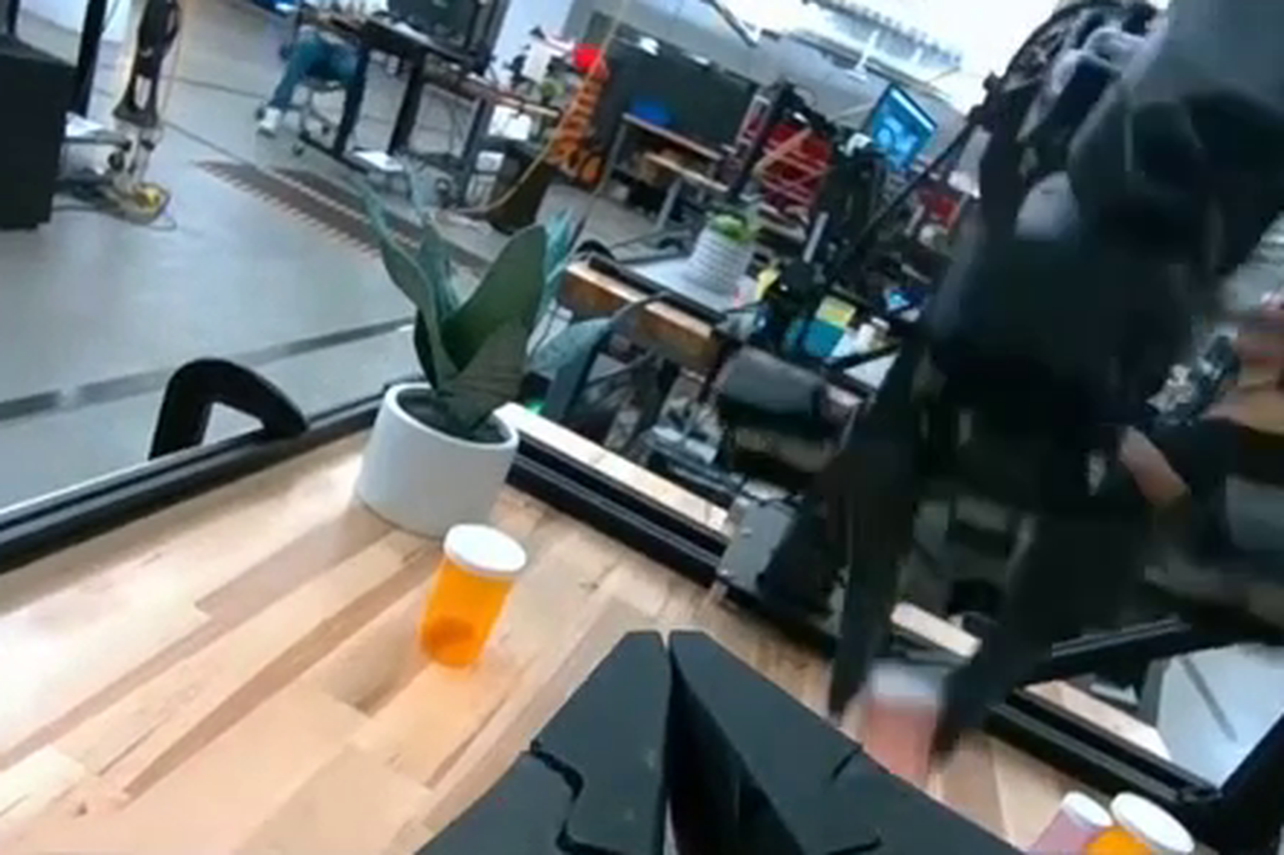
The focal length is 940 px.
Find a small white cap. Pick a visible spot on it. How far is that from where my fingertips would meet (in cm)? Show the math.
Where the fingertips would meet: at (681, 678), depth ≈ 11.0 cm
Small white cap: at (482, 549), depth ≈ 51.3 cm
Forward = object depth − fingertip depth = 51.3 − 11.0 = 40.3 cm
Right of the fingertips ≈ -7.1 cm
Down from the fingertips ≈ 0.0 cm
Total distance = √(forward² + right² + down²) = √(40.3² + (-7.1)² + 0.0²) = 40.9 cm
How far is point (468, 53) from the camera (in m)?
4.767
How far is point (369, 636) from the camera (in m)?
0.517
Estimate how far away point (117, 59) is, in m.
4.152
